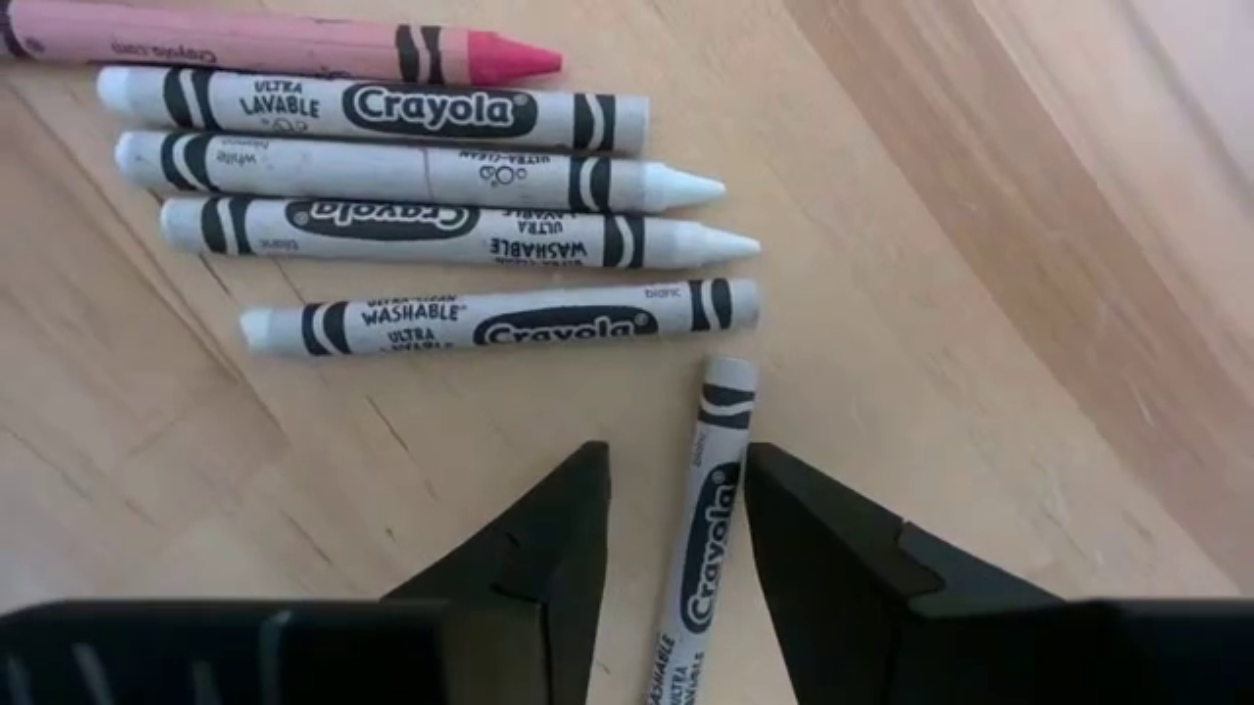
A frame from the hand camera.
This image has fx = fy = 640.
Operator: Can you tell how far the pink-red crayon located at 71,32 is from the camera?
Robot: Depth: 9.1 centimetres.
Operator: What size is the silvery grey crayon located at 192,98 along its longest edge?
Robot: It's about 8.1 centimetres long.
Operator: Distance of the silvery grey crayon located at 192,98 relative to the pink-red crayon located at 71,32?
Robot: I'd say 1.9 centimetres.
